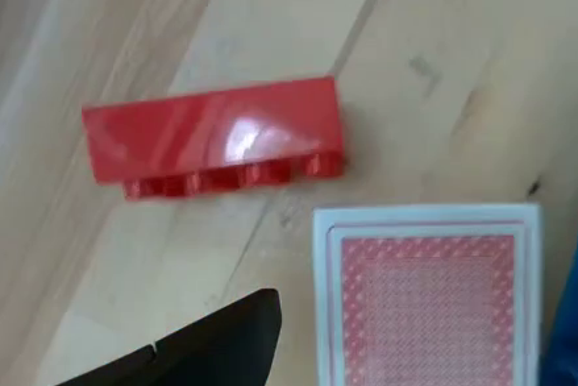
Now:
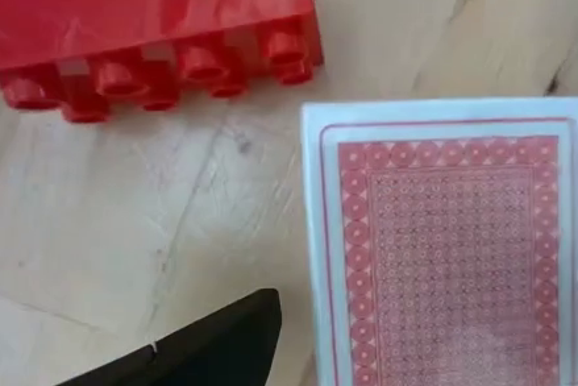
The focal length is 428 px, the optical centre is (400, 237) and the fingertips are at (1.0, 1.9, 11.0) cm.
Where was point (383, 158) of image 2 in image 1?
[375, 250]
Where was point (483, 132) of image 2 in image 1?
[454, 231]
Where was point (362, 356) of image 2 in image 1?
out of view
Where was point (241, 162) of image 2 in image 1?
[281, 232]
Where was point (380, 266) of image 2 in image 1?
[370, 332]
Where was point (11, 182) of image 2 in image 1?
[112, 237]
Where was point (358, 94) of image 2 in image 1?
[379, 184]
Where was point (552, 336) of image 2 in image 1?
out of view
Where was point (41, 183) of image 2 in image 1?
[133, 239]
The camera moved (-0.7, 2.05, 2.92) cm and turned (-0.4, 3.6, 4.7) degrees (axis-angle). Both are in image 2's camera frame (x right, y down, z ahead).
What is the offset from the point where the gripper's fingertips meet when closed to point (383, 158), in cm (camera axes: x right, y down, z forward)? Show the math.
In image 1: (375, 250)
Lens distortion: small
Without the rotation = (375, 250) rotated by (0.4, -3.6, -4.7) degrees = (349, 250)
Shift in y = 250 - 158 = 92 px
Pixels from centre = 250 - 237 = 13 px
Depth = (focal length * move down - pixels from centre * move ahead) / shift = (428 * 2.05 - 13 * 2.92) / 92 = (877.4 - 37.96) / 92 = 839.44 / 92 = 9.1 cm
Right of the camera = (x - centre x) * depth / focal length = (383 - 400) * 9.1 / 428 = -0.4 cm
Down from the camera = (y - centre y) * depth / focal length = (158 - 237) * 9.1 / 428 = -1.7 cm
From the fingertips = (right, down, depth) - fingertips = (-0.4, -1.7, 9.1) - (1.0, 1.9, 11.0) = (-1.4, -3.6, -1.9) cm
Is that point where the fingertips would close? no
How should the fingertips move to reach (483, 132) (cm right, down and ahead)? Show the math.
In image 1: (454, 231)
Lens distortion: small
Without the rotation = (454, 231) rotated by (0.4, -3.6, -4.7) degrees = (426, 225)
Shift in y = 225 - 132 = 93 px
Pixels from centre = 225 - 237 = -12 px
Depth = (focal length * move down - pixels from centre * move ahead) / shift = (428 * 2.05 - (-12) * 2.92) / 93 = (877.4 - (-35.04)) / 93 = 912.44 / 93 = 9.8 cm
Right of the camera = (x - centre x) * depth / focal length = (483 - 400) * 9.8 / 428 = 1.9 cm
Down from the camera = (y - centre y) * depth / focal length = (132 - 237) * 9.8 / 428 = -2.4 cm
From the fingertips = (right, down, depth) - fingertips = (1.9, -2.4, 9.8) - (1.0, 1.9, 11.0) = (0.9, -4.3, -1.2) cm
Is that point where the fingertips would close? no
